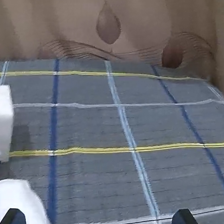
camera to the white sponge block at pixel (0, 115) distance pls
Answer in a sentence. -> I'd say 0.239 meters.
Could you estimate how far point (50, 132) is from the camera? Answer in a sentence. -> Its depth is about 0.327 meters.
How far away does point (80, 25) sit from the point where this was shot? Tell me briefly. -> Maybe 0.484 meters.
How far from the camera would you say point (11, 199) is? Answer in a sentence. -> It's 0.189 meters away.
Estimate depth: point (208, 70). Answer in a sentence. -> Point (208, 70) sits about 0.570 meters away.
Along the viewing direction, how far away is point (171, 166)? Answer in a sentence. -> I'd estimate 0.293 meters.
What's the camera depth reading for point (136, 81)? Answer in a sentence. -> It's 0.480 meters away.
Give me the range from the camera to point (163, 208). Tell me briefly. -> Depth: 0.238 meters.
